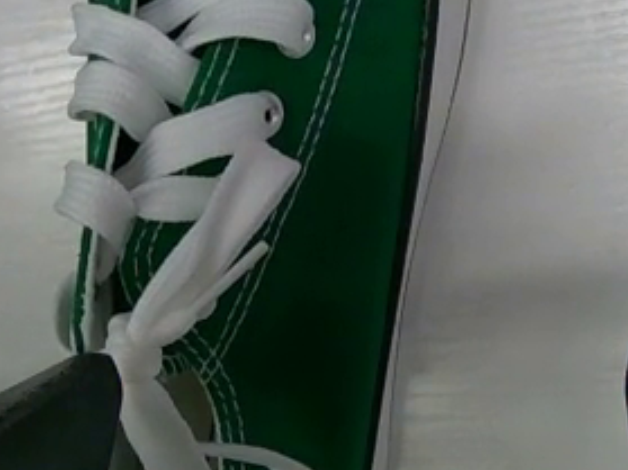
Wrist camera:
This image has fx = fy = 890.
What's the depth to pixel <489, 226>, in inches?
Somewhere near 9.0 in.
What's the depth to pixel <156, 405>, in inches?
Somewhere near 6.7 in.
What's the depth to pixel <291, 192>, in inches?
Somewhere near 7.5 in.
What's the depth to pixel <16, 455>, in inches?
Somewhere near 4.5 in.
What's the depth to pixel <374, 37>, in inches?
Somewhere near 7.6 in.
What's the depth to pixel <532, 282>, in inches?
Somewhere near 9.0 in.
